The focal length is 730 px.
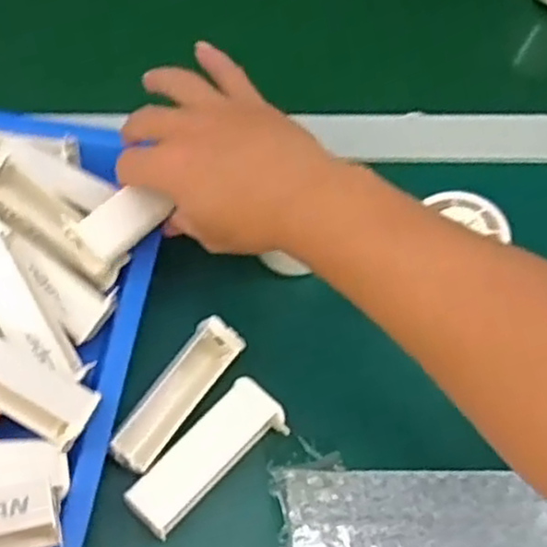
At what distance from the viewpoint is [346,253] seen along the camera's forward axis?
0.369 metres

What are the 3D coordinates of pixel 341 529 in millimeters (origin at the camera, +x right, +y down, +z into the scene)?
(38, 150, 427)

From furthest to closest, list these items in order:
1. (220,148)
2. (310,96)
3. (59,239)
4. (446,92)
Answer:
(310,96) > (446,92) > (59,239) > (220,148)

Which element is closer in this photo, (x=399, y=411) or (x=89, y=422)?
(x=89, y=422)

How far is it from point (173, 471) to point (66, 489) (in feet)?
0.208

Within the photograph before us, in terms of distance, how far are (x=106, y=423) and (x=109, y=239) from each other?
4.36 inches

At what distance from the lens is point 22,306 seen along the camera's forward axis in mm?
424

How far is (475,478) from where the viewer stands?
449mm

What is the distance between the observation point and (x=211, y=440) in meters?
0.429

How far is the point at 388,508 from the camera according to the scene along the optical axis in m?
0.438

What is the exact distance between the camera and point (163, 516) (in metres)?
0.403

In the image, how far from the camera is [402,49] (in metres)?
0.851

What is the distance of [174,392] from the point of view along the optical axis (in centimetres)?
44.0

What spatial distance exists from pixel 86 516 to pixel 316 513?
135mm

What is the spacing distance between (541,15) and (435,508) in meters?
0.462

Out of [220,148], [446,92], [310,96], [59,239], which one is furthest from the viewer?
[310,96]

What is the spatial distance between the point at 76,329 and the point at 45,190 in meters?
0.091

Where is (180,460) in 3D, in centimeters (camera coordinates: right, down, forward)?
(-5.5, 11.1, 42.1)

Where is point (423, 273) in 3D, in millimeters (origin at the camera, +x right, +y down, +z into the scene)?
(65, 2, 354)

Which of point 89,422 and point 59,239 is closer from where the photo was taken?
point 89,422

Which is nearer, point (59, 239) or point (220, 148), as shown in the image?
point (220, 148)

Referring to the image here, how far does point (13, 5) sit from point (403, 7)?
0.472 metres

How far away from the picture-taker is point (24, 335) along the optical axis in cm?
42.0
